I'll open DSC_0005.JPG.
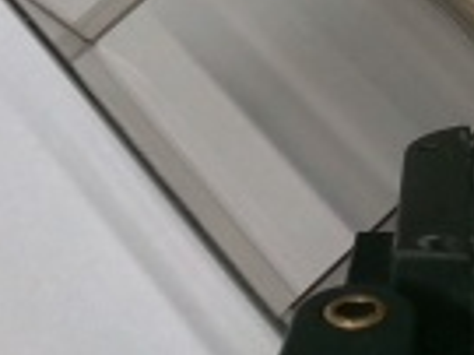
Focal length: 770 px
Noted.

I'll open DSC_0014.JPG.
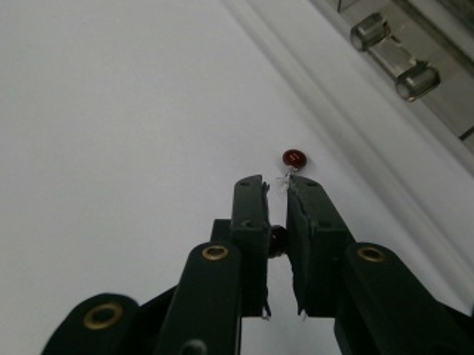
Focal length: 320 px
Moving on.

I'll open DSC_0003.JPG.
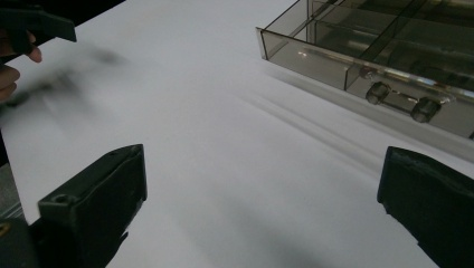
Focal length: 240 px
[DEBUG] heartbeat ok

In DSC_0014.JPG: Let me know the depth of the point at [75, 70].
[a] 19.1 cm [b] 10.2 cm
[a]
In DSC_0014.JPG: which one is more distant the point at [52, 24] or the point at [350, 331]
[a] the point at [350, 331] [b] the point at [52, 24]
[b]
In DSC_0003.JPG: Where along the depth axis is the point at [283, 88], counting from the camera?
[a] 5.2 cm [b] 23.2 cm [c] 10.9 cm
[b]
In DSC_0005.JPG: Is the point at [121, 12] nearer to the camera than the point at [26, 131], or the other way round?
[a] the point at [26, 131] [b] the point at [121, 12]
[b]
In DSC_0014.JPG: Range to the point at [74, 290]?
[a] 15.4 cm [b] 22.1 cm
[a]
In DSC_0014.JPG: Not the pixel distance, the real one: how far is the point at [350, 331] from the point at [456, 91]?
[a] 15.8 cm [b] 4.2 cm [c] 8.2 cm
[c]
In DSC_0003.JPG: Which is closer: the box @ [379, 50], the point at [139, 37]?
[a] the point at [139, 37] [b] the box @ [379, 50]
[b]
